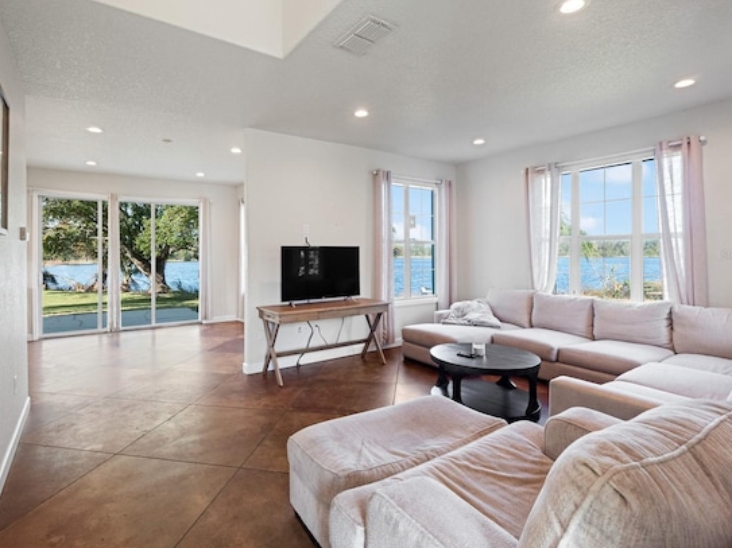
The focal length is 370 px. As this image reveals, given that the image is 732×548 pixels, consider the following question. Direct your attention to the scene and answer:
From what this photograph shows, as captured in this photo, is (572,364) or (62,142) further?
(62,142)

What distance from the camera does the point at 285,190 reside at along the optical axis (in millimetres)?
4183

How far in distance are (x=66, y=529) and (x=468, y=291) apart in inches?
202

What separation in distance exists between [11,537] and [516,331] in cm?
413

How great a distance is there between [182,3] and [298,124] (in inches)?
71.0

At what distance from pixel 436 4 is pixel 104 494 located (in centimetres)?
323

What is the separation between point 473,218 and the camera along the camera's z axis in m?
5.67

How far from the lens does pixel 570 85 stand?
3.14 metres

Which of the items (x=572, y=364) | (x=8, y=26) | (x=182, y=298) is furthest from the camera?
(x=182, y=298)

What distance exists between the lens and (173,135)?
4.13 meters

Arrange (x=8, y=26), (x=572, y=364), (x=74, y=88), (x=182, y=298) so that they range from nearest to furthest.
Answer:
(x=8, y=26) → (x=74, y=88) → (x=572, y=364) → (x=182, y=298)

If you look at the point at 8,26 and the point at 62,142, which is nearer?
the point at 8,26

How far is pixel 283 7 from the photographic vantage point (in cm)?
245

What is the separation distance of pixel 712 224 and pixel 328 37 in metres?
3.84

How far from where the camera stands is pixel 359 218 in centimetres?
486

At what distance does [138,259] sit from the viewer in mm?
6297

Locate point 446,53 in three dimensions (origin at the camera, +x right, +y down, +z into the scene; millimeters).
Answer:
(545, -1520, 2524)

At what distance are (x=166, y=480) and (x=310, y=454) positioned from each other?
1.12 m

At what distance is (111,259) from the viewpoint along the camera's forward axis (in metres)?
5.92

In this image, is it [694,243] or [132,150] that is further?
[132,150]

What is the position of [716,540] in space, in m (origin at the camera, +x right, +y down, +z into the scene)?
(0.63, 0.48, 0.75)

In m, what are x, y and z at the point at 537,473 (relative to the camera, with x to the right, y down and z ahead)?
(0.65, 0.76, 1.53)

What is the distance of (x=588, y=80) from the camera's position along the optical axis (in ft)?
10.00
